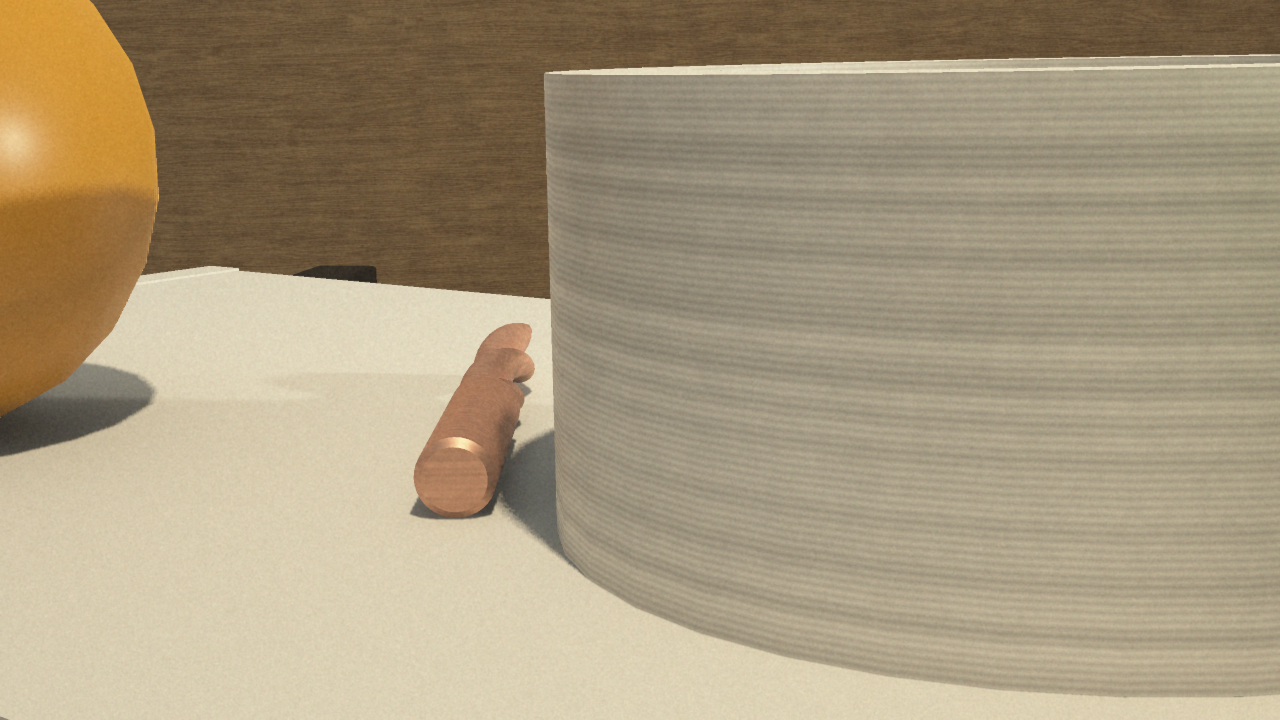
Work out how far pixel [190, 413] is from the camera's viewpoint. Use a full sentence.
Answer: As far as I can tell, pixel [190, 413] is 247 millimeters from the camera.
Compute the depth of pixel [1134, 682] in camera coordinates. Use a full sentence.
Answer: Pixel [1134, 682] has a depth from the camera of 133 millimeters.
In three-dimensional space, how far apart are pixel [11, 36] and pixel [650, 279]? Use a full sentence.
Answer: Pixel [11, 36] and pixel [650, 279] are 103 millimeters apart.
